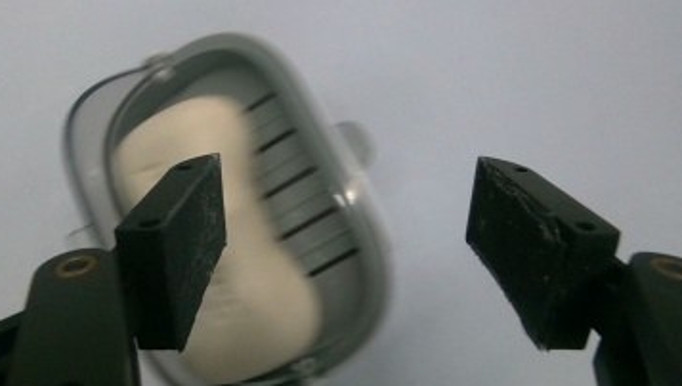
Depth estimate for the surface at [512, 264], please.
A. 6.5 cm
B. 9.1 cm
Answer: B
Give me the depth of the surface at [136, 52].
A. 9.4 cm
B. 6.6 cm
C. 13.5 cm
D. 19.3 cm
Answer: D
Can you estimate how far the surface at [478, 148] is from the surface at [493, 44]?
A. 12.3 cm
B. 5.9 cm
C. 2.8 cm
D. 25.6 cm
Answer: B
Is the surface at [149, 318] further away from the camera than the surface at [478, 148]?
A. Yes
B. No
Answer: B
